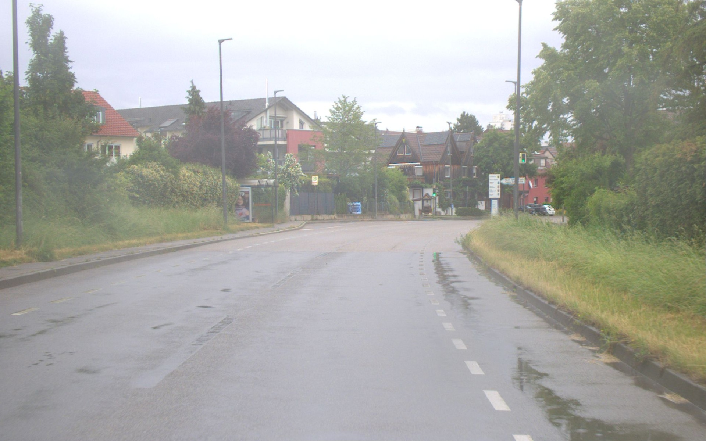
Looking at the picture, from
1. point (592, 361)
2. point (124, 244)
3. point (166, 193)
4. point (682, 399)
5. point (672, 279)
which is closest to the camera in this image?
point (682, 399)

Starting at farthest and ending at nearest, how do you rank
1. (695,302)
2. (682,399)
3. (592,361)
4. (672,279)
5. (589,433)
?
1. (672,279)
2. (695,302)
3. (592,361)
4. (682,399)
5. (589,433)

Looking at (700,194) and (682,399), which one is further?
(700,194)

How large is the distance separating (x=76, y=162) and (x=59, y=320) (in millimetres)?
25552

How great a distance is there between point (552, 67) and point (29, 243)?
2945 cm

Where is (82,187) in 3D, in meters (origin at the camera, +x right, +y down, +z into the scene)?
(-8.32, -0.87, 39.11)

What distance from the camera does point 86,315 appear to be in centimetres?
1609

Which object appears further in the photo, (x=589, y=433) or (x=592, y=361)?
(x=592, y=361)

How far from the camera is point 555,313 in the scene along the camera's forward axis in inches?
685

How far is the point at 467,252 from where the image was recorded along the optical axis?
39061 mm

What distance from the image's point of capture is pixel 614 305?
15.4 metres

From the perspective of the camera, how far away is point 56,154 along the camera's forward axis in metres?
37.7

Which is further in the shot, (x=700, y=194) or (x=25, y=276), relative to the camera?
(x=700, y=194)

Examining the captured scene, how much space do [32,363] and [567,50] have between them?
4284 cm

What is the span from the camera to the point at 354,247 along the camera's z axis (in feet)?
138

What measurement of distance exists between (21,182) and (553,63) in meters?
28.0

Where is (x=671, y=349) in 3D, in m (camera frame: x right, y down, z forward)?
(2.82, 1.16, 11.06)

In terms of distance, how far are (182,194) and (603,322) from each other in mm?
45467

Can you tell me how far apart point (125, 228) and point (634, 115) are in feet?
77.8

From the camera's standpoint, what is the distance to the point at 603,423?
884 cm

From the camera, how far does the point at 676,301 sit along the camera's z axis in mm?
14233

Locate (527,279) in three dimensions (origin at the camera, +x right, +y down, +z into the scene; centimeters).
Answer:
(309, 111, 2210)

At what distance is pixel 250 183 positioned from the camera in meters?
71.6
